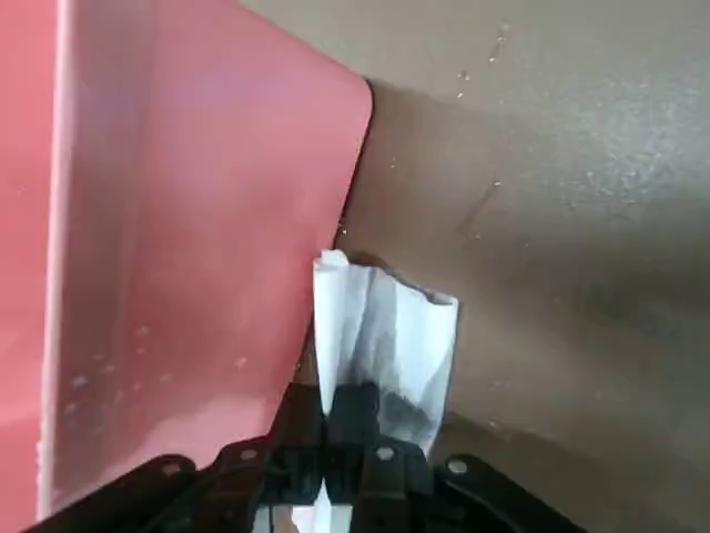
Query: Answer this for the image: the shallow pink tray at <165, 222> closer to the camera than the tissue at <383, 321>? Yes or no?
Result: yes
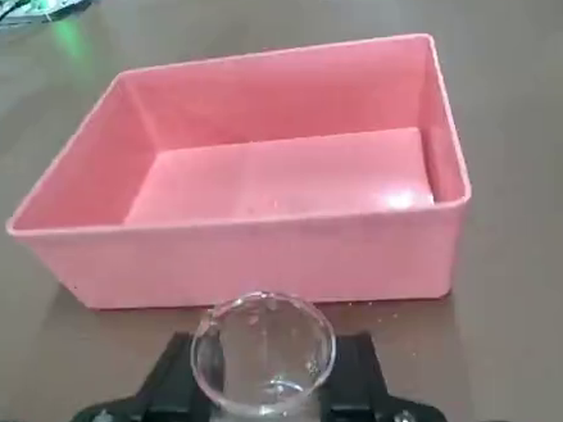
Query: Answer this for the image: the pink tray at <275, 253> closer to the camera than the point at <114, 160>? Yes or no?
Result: yes
